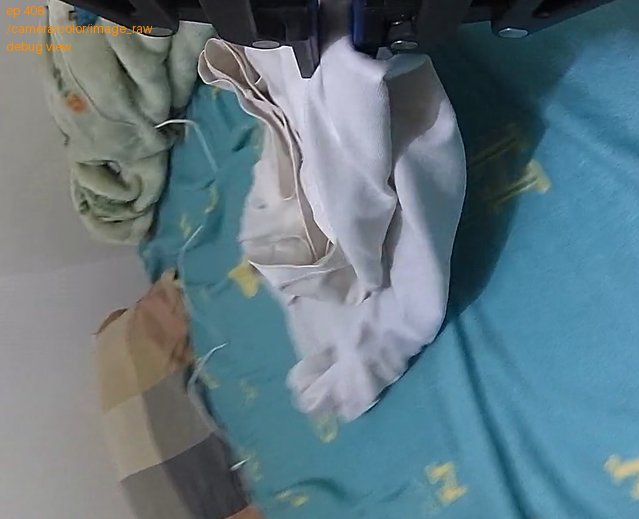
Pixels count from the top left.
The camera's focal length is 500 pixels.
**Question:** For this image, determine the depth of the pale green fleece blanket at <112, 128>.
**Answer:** 0.717 metres.

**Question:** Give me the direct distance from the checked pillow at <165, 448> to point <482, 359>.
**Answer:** 0.894 metres.

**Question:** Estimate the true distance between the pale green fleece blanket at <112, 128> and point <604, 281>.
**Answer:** 0.715 metres.

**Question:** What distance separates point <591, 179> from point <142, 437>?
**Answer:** 1.074 metres.

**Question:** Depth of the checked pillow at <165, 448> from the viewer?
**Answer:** 1.007 metres.

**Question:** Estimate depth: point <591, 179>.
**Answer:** 0.219 metres.

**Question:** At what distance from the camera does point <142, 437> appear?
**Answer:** 1.034 metres.

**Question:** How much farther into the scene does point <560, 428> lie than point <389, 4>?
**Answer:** 0.179 metres.

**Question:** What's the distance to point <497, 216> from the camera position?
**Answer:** 0.280 metres.

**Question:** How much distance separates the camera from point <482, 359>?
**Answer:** 0.315 metres.

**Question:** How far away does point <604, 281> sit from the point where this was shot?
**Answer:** 0.226 metres.

